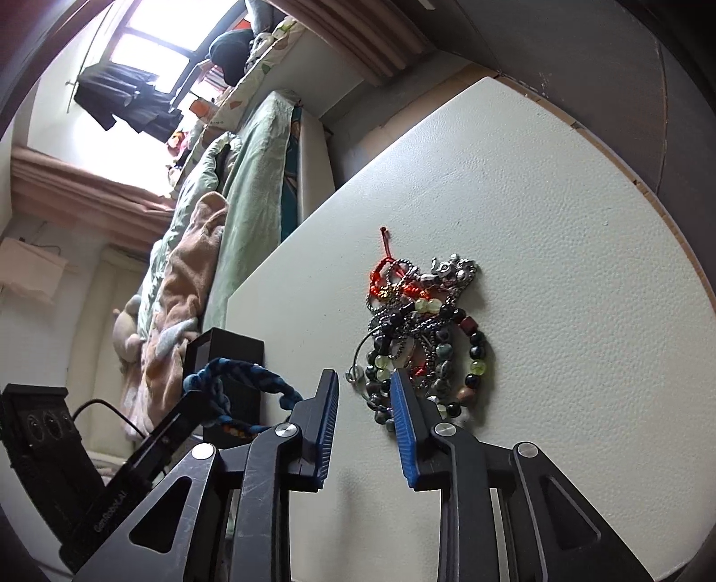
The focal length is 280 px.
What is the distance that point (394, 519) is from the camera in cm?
12.3

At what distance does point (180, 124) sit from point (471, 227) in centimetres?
277.3

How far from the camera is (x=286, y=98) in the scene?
1085 mm

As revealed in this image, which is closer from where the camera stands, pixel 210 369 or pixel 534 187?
pixel 534 187

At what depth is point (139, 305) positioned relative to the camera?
1.22 metres

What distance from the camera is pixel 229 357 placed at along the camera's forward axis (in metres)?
0.24

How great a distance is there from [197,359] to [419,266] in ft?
0.94

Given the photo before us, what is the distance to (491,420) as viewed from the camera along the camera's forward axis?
0.11 m

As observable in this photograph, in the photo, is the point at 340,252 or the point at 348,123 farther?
the point at 348,123

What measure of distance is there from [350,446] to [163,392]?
0.41 m

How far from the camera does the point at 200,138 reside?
129.9 cm

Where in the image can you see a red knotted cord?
(415, 292)

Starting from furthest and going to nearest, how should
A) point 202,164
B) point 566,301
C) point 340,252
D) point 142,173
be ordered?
point 142,173 > point 202,164 > point 340,252 > point 566,301

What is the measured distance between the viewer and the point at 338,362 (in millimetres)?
193

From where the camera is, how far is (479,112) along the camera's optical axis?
158 millimetres

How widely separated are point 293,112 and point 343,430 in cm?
137.7

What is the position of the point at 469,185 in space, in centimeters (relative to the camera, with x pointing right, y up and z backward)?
(6.8, 7.8, -15.4)

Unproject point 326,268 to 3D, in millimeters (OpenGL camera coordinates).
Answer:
(-31, 34, -234)
